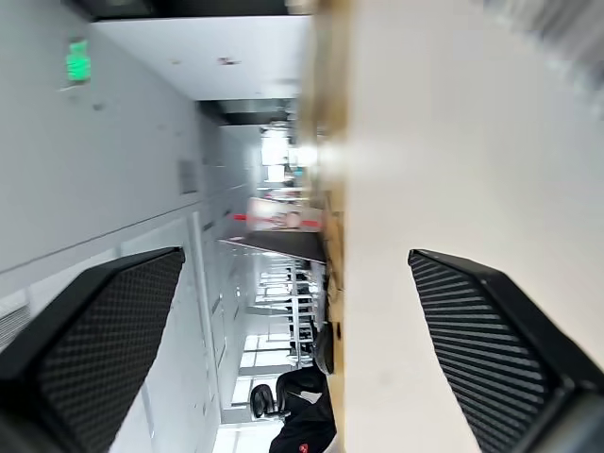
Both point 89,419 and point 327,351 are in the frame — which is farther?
point 327,351

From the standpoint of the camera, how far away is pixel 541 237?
0.343 feet

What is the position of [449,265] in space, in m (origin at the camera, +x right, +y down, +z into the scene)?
(0.038, 0.006, 0.073)

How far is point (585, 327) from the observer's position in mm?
89

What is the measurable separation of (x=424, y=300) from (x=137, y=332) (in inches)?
3.14

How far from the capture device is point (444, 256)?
0.083 m

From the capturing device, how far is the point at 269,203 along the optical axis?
672 millimetres

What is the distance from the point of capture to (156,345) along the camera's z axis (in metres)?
0.077

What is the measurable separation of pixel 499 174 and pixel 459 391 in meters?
0.096

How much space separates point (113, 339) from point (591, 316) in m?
0.133

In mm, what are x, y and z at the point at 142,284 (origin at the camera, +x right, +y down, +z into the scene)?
(-40, 11, 72)

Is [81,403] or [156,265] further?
[156,265]

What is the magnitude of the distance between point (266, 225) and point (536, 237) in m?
0.574

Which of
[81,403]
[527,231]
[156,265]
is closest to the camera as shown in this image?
[81,403]

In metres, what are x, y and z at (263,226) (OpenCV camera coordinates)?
(-0.090, -0.034, 0.652)

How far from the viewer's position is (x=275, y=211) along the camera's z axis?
0.663 metres

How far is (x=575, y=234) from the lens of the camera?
0.092 m

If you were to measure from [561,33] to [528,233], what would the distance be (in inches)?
2.69

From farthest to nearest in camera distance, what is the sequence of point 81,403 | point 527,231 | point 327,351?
point 327,351, point 527,231, point 81,403

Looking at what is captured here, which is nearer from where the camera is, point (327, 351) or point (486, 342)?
point (486, 342)

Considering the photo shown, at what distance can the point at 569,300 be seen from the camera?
0.094m

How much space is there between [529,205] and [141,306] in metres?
0.135

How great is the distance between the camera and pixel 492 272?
6.6 centimetres
